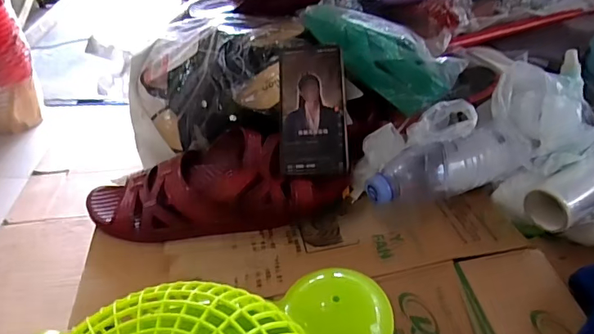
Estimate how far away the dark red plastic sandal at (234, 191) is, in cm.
53.0
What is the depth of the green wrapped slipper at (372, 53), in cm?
57.8
